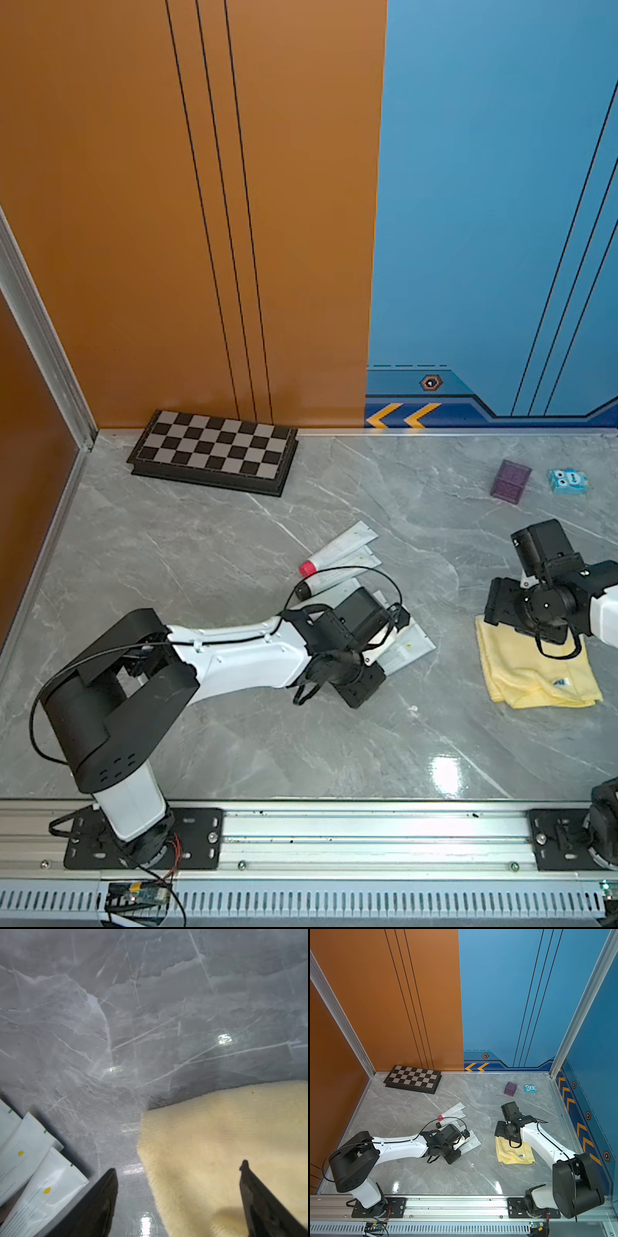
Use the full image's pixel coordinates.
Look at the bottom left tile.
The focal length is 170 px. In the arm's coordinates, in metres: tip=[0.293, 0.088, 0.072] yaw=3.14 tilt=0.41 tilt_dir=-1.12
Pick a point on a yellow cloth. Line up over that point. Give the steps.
Yellow cloth: pixel (257, 1128)
Where the gripper would land: (189, 1146)
Offset right in the picture ≈ 0.048 m
Offset up in the picture ≈ 0.016 m
Picture right, in the arm's axes = (cos(yaw), sin(yaw)) = (cos(3.14), sin(3.14)) = (-1.000, 0.002)
Picture up, in the arm's axes = (-sin(yaw), cos(yaw)) = (-0.002, -1.000)
Move = offset right · picture right + offset up · picture up = 0.048 · (-1.000, 0.002) + 0.016 · (-0.002, -1.000) = (-0.048, -0.016) m
Goal = tip + move = (0.293, 0.088) + (-0.048, -0.016) = (0.245, 0.072) m
Distance to move = √((-0.048)² + (-0.016)²) = 0.051 m
Already lined up (within 0.02 m)? 0.051 ≥ 0.02, so no
